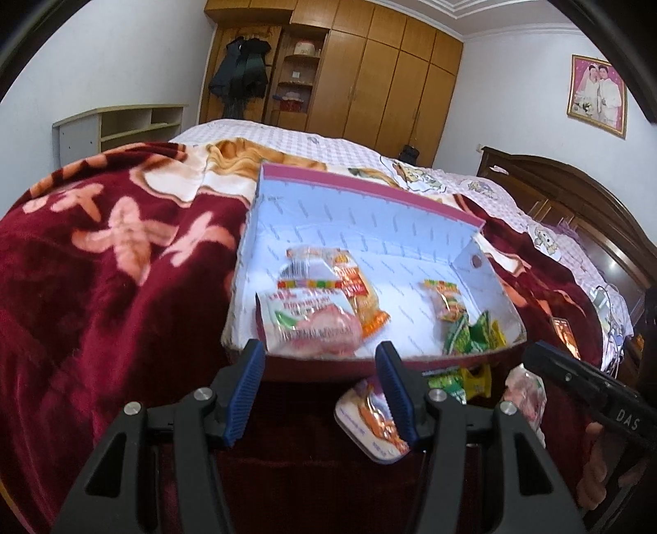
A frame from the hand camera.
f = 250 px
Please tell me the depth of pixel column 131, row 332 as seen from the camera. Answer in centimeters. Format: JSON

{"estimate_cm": 13.9}

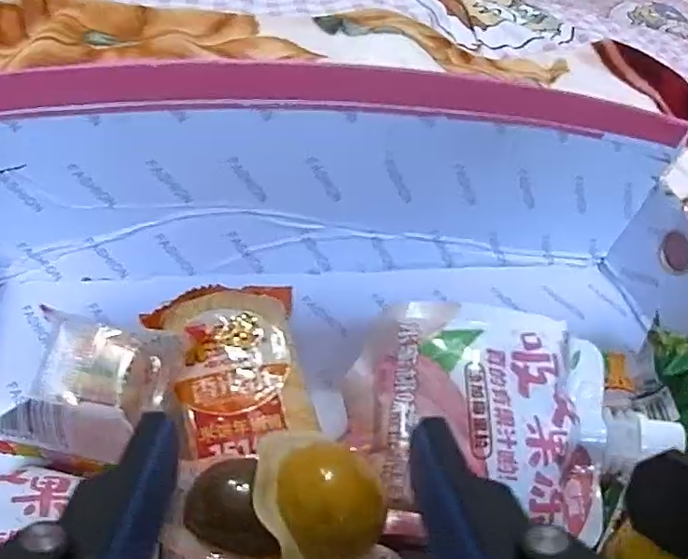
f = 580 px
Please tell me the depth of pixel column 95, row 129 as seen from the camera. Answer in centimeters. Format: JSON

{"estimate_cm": 16.1}

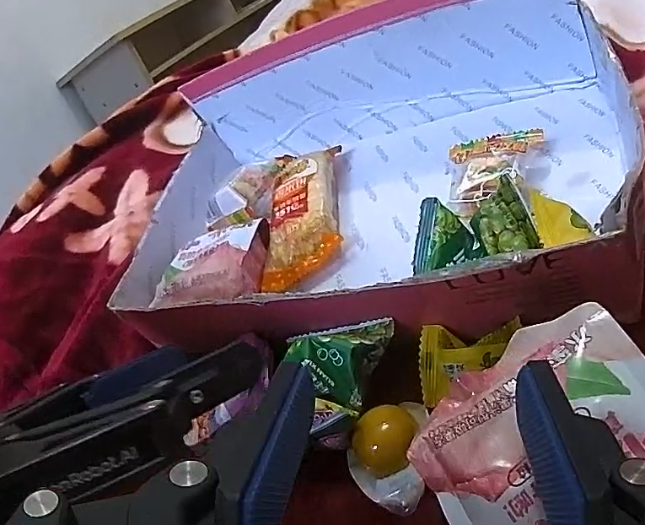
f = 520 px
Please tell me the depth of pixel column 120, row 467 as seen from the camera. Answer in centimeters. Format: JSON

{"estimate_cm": 13.8}

